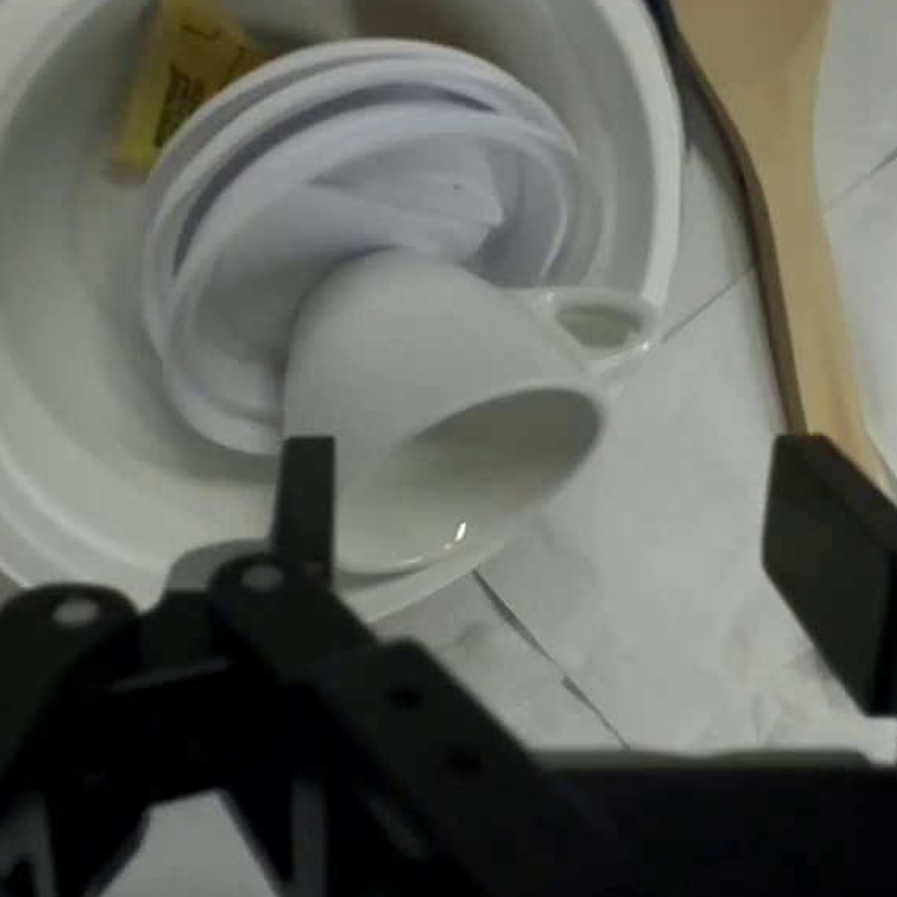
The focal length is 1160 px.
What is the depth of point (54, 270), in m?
0.22
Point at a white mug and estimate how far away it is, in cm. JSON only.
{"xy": [455, 373], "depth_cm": 19.9}
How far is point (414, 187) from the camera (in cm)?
21.7
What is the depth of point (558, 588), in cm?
33.5
